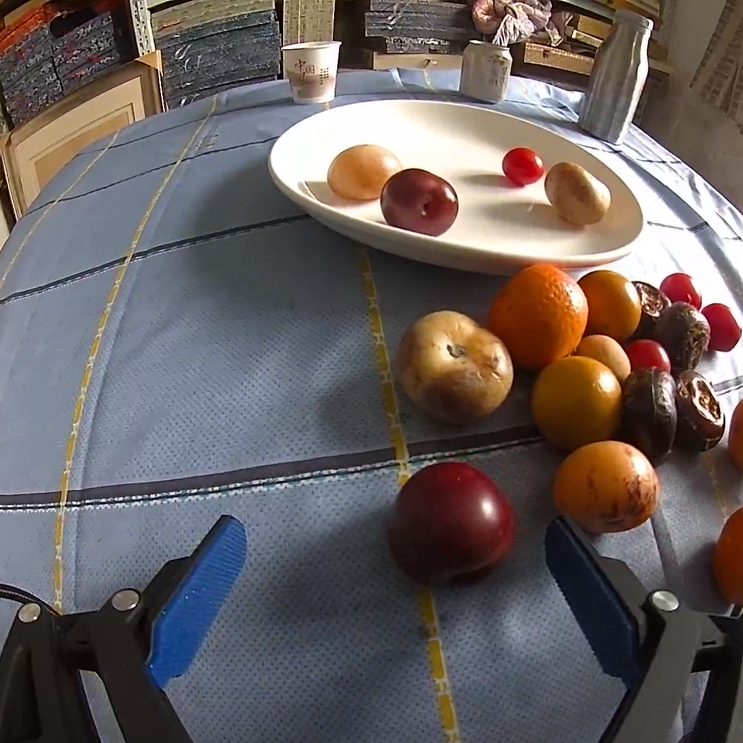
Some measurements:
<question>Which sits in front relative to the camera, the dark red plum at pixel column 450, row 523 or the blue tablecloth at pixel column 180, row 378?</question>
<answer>the dark red plum</answer>
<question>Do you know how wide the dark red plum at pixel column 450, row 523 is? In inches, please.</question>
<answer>about 1.5 inches</answer>
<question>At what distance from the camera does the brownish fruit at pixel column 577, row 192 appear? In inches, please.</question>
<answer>about 7.5 inches</answer>
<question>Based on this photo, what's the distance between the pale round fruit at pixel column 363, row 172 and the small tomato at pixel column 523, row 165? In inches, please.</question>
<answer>about 4.7 inches</answer>
